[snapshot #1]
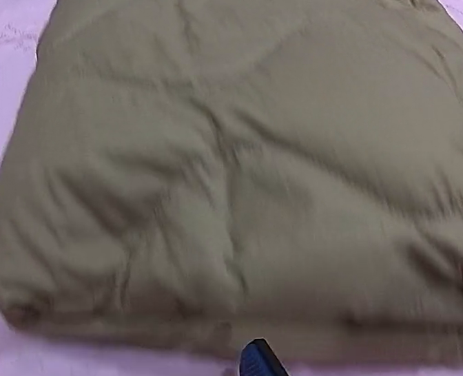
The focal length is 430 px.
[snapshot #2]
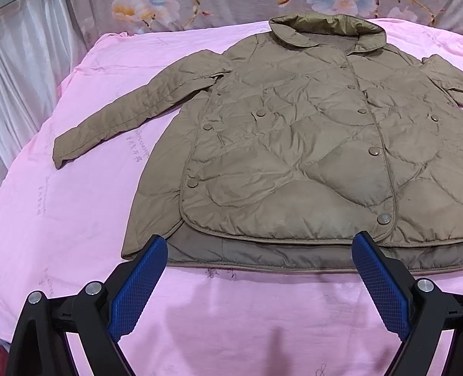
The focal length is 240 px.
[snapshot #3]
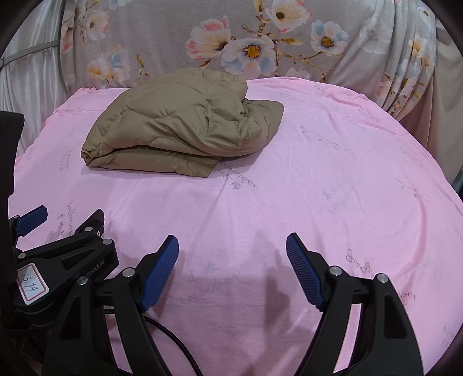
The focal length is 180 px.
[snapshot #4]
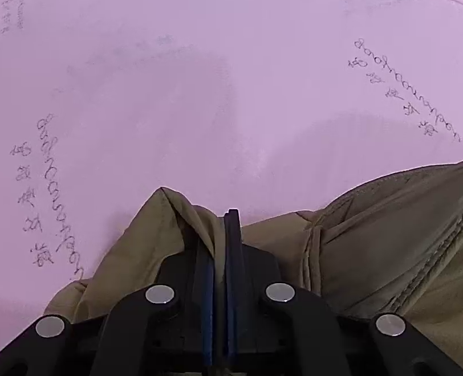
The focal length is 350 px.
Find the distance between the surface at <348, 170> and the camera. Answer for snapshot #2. Around 0.23 m.
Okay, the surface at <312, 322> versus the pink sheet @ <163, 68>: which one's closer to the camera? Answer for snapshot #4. the surface at <312, 322>
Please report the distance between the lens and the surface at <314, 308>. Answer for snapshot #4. The depth is 0.08 m.
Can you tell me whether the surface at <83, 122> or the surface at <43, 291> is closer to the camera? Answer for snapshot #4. The closer one is the surface at <43, 291>.
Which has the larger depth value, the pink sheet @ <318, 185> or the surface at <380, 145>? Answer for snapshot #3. the surface at <380, 145>
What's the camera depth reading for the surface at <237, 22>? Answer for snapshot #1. Close to 0.16 m.
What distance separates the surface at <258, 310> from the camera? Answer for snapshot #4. It's about 0.08 m away.
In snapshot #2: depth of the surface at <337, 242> It's 0.19 m away.
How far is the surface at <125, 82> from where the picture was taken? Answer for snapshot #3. I'd estimate 0.61 m.
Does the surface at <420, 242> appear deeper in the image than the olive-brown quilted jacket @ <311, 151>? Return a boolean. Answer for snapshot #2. false
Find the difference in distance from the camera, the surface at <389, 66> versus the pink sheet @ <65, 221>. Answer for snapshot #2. The gap is 0.06 m.
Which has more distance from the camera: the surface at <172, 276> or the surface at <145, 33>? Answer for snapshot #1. The surface at <145, 33>, I'd say.
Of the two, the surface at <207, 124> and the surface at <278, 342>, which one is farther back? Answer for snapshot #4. That would be the surface at <207, 124>.
